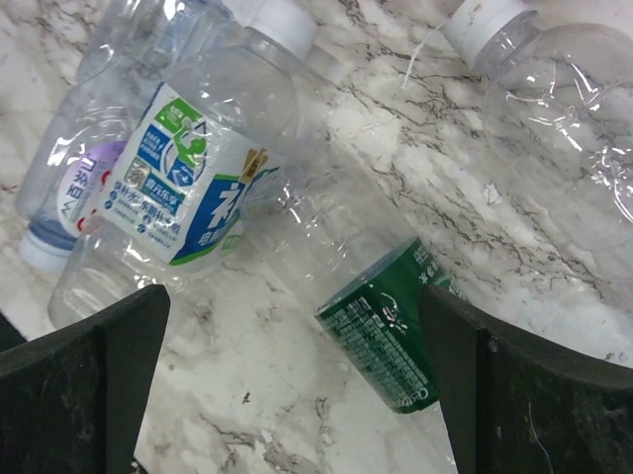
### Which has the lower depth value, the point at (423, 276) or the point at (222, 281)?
Comparing the point at (423, 276) with the point at (222, 281), the nearer to the camera is the point at (423, 276).

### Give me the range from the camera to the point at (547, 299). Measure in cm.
The depth at the point at (547, 299) is 21.7 cm.

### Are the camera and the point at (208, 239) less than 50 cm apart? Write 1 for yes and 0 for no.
1

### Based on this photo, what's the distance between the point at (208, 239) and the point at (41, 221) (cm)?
The point at (41, 221) lies at a distance from the point at (208, 239) of about 10.2 cm.

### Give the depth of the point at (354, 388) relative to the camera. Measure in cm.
The point at (354, 388) sits 24.4 cm from the camera.

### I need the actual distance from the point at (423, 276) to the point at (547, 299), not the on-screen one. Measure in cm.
distance from the point at (423, 276) to the point at (547, 299) is roughly 8.3 cm

